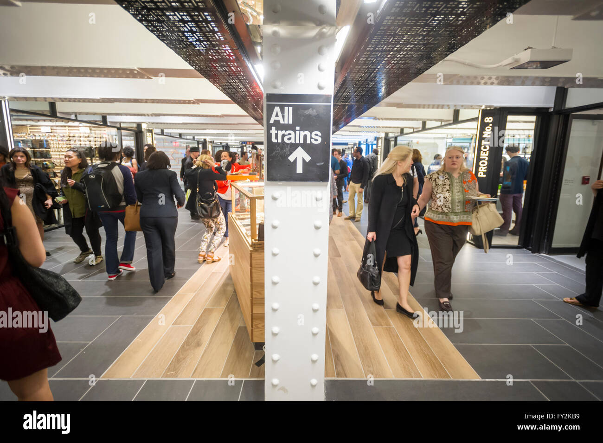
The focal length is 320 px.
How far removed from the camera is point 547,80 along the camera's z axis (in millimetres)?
4078

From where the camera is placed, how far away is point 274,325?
168 centimetres

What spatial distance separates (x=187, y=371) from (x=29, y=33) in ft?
13.5

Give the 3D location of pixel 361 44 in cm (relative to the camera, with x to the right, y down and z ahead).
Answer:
(31, -93, 166)

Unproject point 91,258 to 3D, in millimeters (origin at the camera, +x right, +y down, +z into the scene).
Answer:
(-3203, 558, 4836)

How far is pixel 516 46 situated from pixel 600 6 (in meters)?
0.81

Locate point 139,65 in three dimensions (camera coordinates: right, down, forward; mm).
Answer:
(-1895, -1822, 3713)

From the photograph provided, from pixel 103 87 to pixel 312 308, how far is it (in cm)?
598

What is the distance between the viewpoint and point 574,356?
2738mm

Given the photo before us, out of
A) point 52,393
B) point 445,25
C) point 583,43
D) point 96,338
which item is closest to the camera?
point 445,25

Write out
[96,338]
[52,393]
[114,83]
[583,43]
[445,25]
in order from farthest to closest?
1. [114,83]
2. [583,43]
3. [96,338]
4. [52,393]
5. [445,25]

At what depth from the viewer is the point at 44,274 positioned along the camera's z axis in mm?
1562

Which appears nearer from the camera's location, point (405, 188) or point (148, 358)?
point (148, 358)

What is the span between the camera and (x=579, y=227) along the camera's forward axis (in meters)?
5.72

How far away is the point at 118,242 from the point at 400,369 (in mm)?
5658

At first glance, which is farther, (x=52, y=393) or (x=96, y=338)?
(x=96, y=338)

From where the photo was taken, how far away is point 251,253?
2553 mm

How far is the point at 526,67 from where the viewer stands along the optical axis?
127 inches

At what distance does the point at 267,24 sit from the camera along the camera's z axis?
4.67ft

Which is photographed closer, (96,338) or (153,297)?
(96,338)

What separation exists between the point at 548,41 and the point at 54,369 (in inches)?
222

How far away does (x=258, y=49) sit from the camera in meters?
2.74
